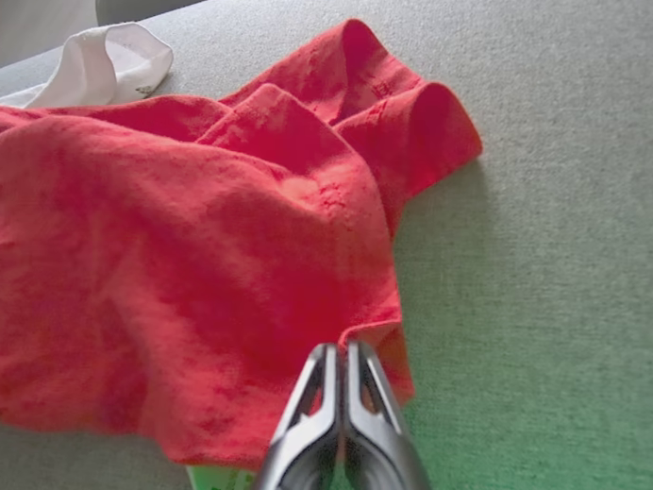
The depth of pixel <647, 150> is 14cm.
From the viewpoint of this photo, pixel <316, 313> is 13cm away.
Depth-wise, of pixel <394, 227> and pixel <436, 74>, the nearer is pixel <394, 227>.
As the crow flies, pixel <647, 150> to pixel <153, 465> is 19cm.
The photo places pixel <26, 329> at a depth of 15cm.
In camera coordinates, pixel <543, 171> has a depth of 15cm.
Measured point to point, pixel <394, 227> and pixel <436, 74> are 7cm apart.
